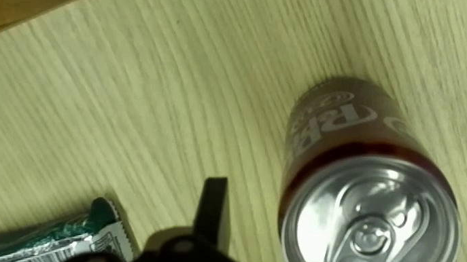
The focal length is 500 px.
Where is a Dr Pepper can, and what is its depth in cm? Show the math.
Location: (368, 210)
Edges: (280, 198), (446, 182)
Apparent size = sqrt((446 - 280)**2 + (198 - 182)**2) = 167 px
Actual size ~ 5.0 cm
Distance = focal length * actual size / apparent size = 500 * 5.0 / 167 = 15.0 cm
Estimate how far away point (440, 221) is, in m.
0.15
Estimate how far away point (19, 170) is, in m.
0.27
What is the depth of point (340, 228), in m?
0.15
